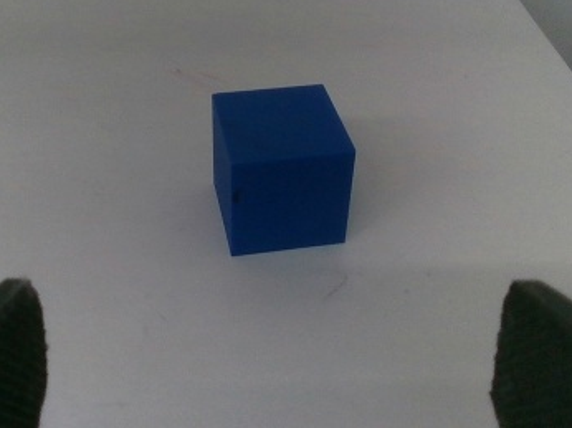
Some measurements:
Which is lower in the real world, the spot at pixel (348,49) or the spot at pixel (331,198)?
spot at pixel (348,49)

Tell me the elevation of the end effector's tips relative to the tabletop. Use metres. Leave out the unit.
0.126

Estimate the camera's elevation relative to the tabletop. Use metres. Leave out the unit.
0.221

